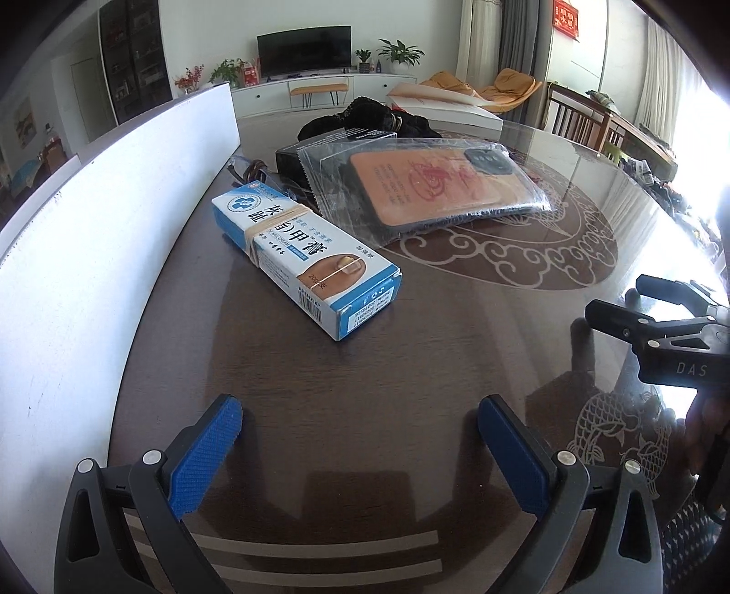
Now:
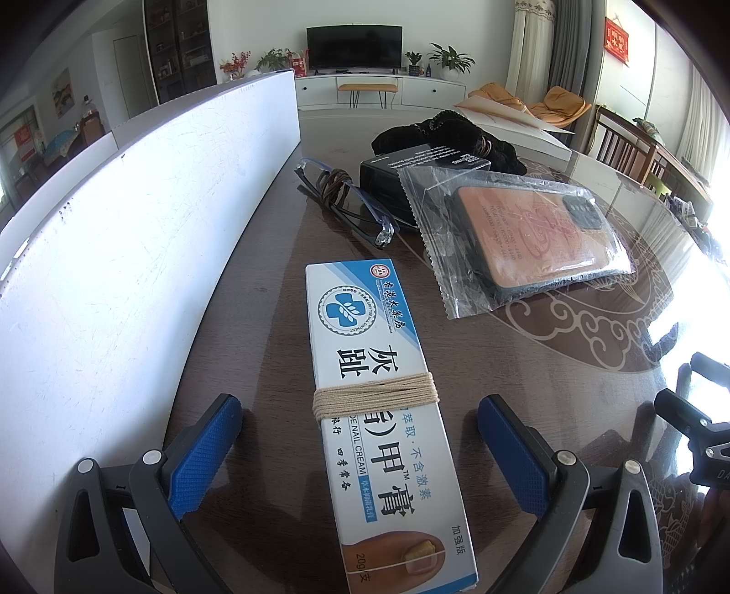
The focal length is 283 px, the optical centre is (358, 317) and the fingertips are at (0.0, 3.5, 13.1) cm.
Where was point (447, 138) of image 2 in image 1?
[358, 120]
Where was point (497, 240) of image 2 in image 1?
[386, 190]
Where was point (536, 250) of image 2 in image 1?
[428, 194]
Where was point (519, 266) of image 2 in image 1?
[407, 208]
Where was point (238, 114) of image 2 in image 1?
[177, 127]
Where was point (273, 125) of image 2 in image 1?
[210, 133]
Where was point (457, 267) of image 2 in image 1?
[347, 217]
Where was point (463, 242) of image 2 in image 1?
[356, 198]
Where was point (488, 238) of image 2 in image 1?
[376, 190]
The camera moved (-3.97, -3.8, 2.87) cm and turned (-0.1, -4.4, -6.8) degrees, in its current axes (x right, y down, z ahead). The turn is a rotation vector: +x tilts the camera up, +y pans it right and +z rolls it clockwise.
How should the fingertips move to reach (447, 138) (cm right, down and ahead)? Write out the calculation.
Match in image 1: (358, 120)
Lens distortion: too large to triangulate
Estimated depth ≈ 21.0 cm
Right of the camera ≈ 8.1 cm
Down from the camera ≈ -16.2 cm
Offset = (right, down, depth) - fingertips = (8.1, -16.2, 21.0) - (0.0, 3.5, 13.1) = (8.1, -19.7, 7.9) cm
Is that point where the fingertips would close? no
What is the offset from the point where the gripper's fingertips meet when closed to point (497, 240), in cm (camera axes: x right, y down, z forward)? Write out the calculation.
Match in image 1: (386, 190)
Lens distortion: too large to triangulate
Estimated depth ≈ 15.0 cm
Right of the camera ≈ 8.4 cm
Down from the camera ≈ -4.6 cm
Offset = (right, down, depth) - fingertips = (8.4, -4.6, 15.0) - (0.0, 3.5, 13.1) = (8.4, -8.1, 1.9) cm
Is that point where the fingertips would close? no
